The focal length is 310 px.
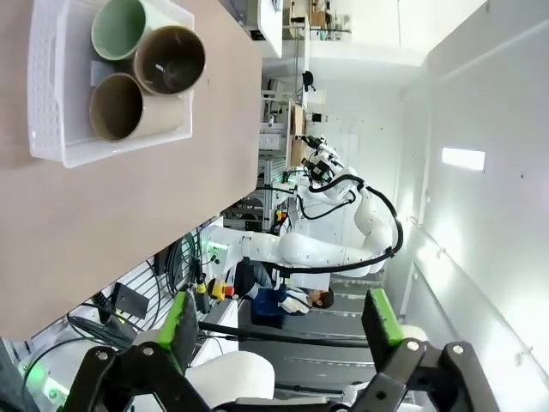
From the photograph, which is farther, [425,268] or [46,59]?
[425,268]

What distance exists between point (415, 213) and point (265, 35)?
12.671 feet

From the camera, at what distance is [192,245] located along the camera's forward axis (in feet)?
3.43

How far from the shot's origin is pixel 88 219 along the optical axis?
1.220ft

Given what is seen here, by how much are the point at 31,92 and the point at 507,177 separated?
296.3cm

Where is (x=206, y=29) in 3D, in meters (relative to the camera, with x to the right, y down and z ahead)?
(-0.162, -0.432, 0.644)

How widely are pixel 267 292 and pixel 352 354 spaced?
1.54 m

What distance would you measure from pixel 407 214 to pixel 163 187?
4.80m

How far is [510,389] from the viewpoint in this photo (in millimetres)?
1580

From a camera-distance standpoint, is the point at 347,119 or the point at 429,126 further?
the point at 347,119

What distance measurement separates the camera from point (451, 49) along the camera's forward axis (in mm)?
3069

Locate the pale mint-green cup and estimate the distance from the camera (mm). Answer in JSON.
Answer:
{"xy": [118, 28], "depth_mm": 322}

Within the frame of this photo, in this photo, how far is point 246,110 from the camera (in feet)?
3.50

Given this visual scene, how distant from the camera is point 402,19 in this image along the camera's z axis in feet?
12.33

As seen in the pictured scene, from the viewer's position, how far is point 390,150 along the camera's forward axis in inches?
192.79

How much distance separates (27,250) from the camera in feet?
0.87

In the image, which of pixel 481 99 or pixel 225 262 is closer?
pixel 225 262

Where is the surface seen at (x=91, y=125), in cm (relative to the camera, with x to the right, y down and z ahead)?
(-24.3, -11.2, 35.3)
